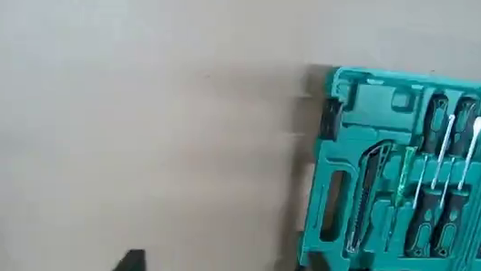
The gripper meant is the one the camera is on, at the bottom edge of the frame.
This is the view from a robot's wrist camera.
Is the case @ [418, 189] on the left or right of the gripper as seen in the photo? right
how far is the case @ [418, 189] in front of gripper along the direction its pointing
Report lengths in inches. 13
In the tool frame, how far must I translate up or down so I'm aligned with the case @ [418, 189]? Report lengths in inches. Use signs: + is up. -2
